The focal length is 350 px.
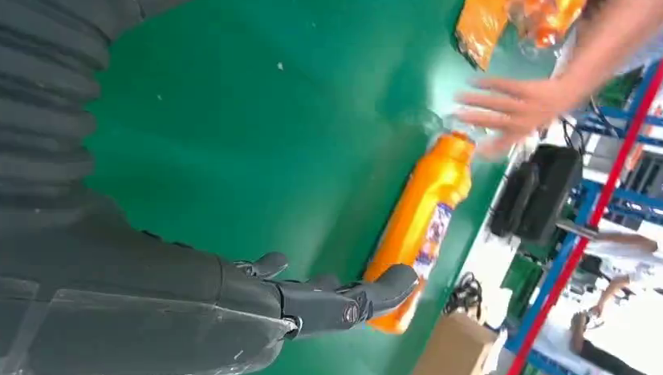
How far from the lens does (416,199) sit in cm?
44.0

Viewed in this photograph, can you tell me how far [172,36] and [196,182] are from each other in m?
0.098

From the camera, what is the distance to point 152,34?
200 millimetres

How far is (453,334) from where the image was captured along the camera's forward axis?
2.625ft

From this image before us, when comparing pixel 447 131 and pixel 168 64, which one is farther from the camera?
pixel 447 131

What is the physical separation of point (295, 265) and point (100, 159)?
21.7 centimetres

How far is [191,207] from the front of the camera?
0.841 feet

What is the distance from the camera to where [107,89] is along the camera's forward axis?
19.3 cm

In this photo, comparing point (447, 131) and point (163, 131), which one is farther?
point (447, 131)

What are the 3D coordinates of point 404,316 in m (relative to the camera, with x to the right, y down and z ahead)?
(0.095, 0.168, 0.450)

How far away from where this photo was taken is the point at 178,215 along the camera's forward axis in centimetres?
25.0

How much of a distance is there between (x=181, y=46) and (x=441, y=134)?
0.363 meters

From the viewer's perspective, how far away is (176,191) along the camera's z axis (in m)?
0.244

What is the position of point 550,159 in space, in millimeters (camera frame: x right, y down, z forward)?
(563, -71, 890)

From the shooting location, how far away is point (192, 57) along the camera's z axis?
220 millimetres

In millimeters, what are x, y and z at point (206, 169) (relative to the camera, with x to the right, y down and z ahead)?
(-92, -13, 255)

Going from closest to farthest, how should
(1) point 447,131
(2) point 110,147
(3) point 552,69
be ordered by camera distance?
(2) point 110,147
(1) point 447,131
(3) point 552,69

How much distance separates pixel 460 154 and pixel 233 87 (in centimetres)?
31.1

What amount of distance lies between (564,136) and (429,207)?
0.931 meters

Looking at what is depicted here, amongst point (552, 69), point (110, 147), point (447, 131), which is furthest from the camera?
point (552, 69)

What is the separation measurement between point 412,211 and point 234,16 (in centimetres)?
30.4

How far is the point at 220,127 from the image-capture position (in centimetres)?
25.1

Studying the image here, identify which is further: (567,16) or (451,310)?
(451,310)
